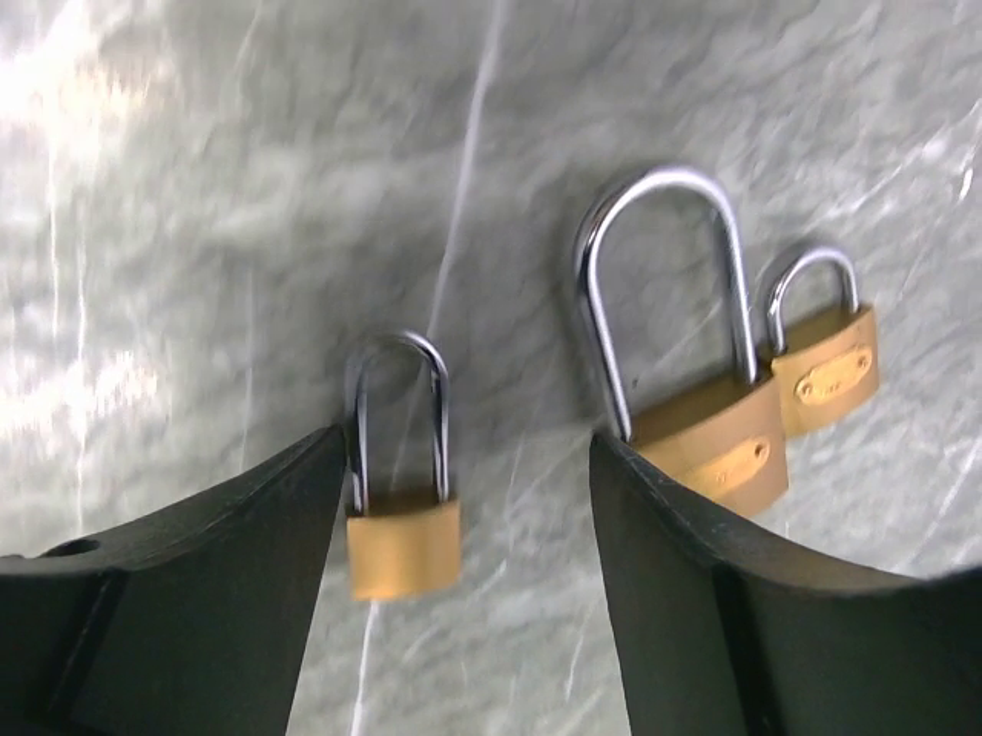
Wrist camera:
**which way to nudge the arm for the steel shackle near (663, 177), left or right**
right

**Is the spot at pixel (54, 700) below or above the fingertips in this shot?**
below

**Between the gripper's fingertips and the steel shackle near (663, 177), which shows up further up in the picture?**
the steel shackle near (663, 177)

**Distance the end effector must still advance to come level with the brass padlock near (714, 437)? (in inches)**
0.5

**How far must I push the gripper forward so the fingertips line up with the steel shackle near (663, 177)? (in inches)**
1.9

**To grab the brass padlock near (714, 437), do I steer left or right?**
right

